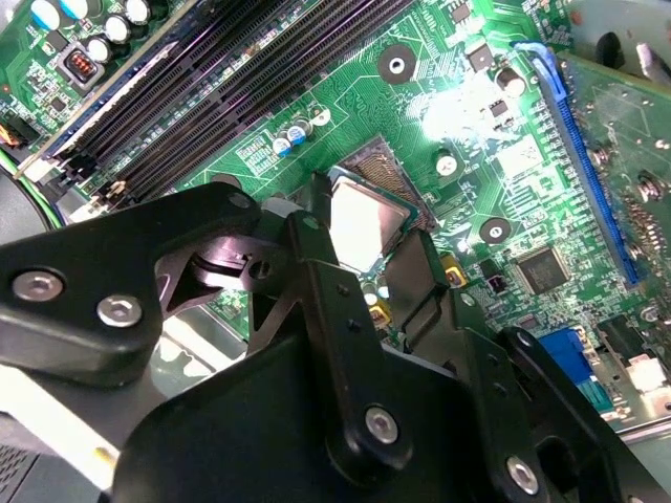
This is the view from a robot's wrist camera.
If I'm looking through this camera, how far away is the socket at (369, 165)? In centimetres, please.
14.8 centimetres
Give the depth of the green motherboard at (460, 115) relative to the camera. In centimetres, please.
13.9 centimetres
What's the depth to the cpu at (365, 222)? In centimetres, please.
15.8 centimetres
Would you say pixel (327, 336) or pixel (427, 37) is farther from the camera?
pixel (427, 37)
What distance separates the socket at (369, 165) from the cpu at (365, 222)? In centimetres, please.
2.2 centimetres
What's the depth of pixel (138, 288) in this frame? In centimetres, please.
7.3 centimetres
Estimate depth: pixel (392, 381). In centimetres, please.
7.6 centimetres
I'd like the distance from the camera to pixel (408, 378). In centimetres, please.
8.7 centimetres
